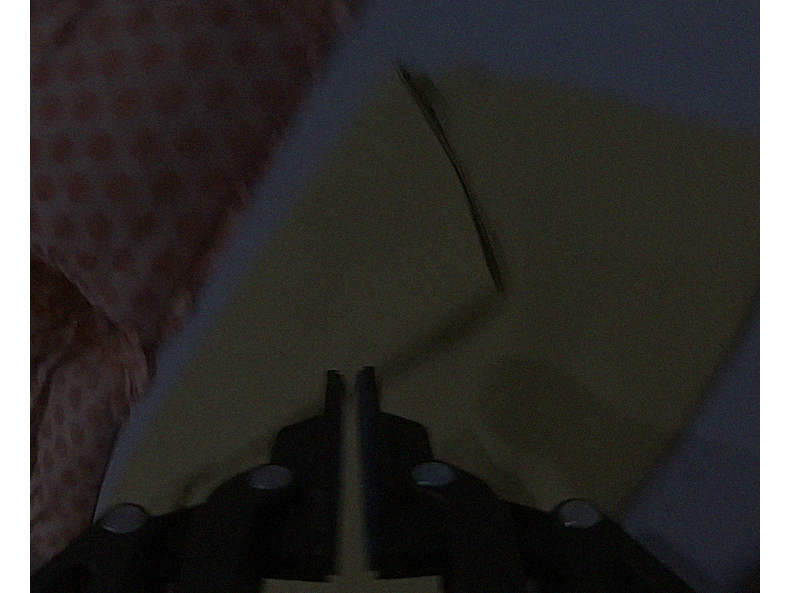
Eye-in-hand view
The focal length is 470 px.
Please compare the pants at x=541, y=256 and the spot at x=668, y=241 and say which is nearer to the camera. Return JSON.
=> {"estimate": "spot at x=668, y=241"}
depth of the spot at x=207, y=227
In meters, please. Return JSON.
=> {"estimate_m": 0.34}
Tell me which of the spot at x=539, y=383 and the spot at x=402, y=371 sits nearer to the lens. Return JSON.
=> {"estimate": "spot at x=539, y=383"}
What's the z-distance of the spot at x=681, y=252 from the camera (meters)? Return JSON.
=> {"estimate_m": 0.09}
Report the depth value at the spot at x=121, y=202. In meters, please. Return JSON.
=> {"estimate_m": 0.30}
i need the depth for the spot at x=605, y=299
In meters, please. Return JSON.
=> {"estimate_m": 0.10}
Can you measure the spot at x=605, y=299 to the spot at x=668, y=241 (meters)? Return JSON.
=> {"estimate_m": 0.02}
